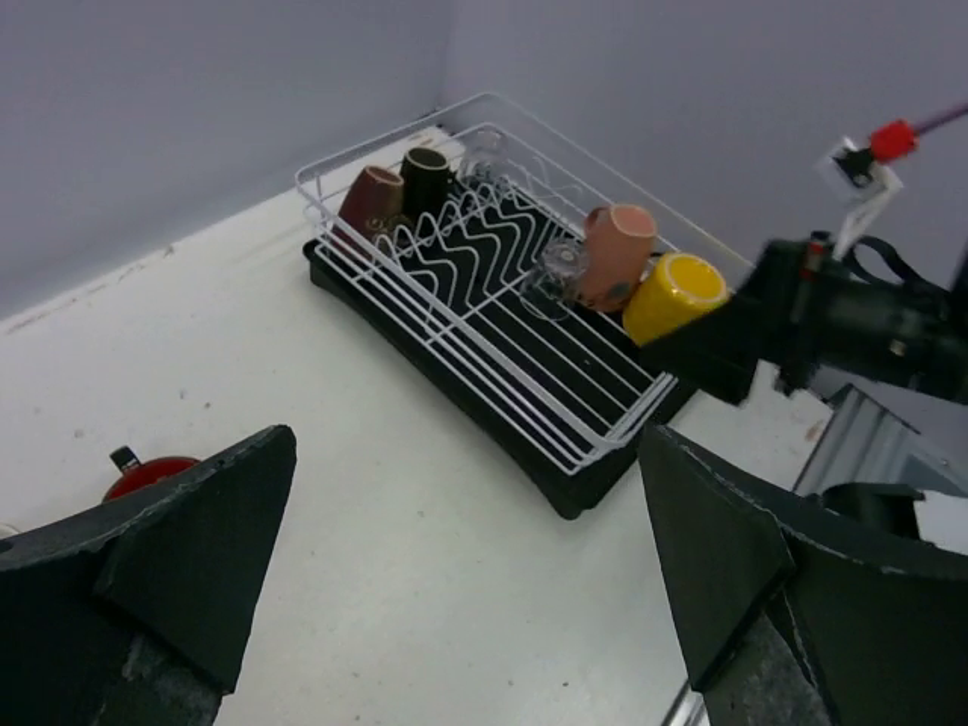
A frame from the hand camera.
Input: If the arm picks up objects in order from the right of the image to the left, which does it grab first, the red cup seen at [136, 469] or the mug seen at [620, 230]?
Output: the mug
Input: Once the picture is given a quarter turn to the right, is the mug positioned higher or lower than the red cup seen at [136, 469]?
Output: lower
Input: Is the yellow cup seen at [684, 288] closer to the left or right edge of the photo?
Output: right
